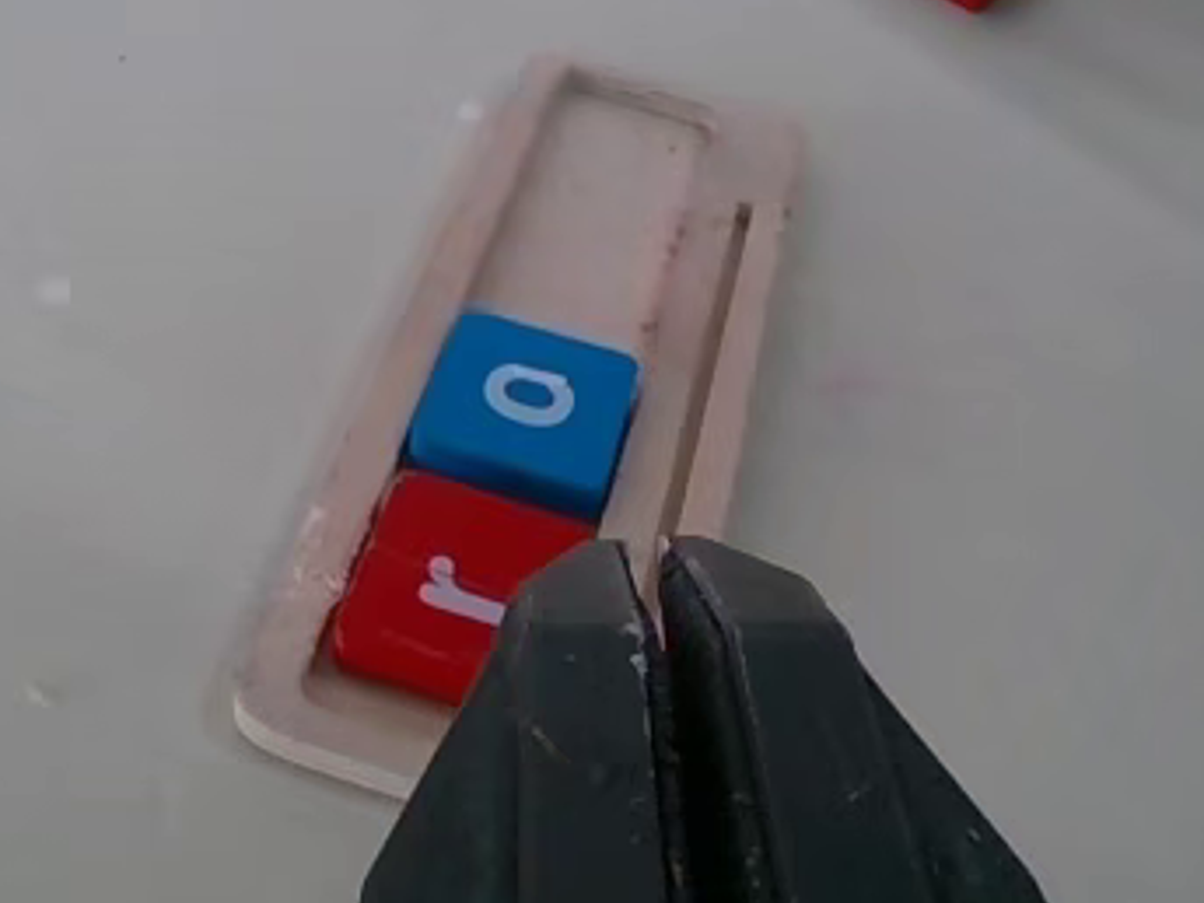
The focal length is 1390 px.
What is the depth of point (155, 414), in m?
0.218
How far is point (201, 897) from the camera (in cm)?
17.0
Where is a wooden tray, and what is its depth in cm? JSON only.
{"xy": [614, 218], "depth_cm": 26.8}
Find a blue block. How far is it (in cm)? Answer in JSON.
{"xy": [523, 414], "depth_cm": 21.5}
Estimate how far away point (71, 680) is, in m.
0.187
